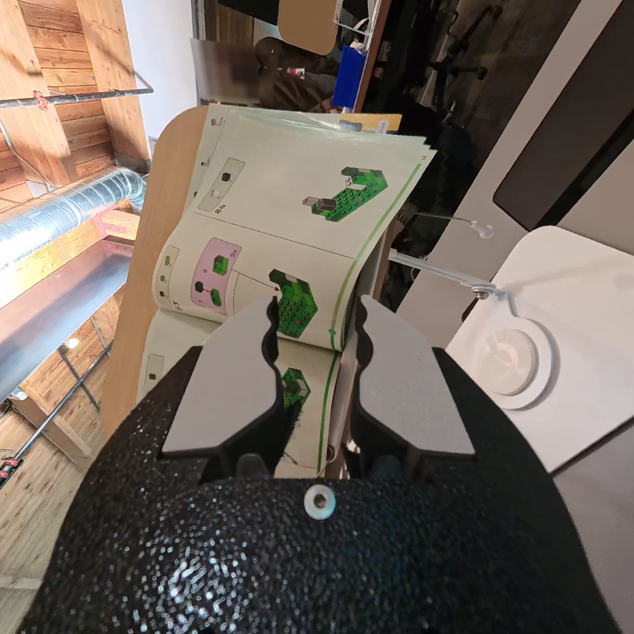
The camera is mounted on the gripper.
Input: How far is the surface at (329, 18) from where the picture was taken? [inches]
Output: 40.8 inches
Input: What's the depth of the surface at (426, 201) in this frame? [inches]
Output: 68.5 inches
Input: Less than 66 inches from the camera: is that where the surface at (5, 581) is? Answer yes or no.
Output: no
Input: how far away is the surface at (565, 200) from the camera in this shot
[inches]
Output: 9.3 inches
Input: Report the depth value at the surface at (414, 144). [inches]
Output: 7.2 inches
Input: Give the depth of the surface at (2, 146) relative to the camera. [inches]
Output: 84.3 inches
Input: Camera distance of the surface at (206, 436)? [inches]
Output: 2.5 inches
Input: distance the surface at (5, 581) and the surface at (329, 18)
[inches]
Output: 217.0 inches
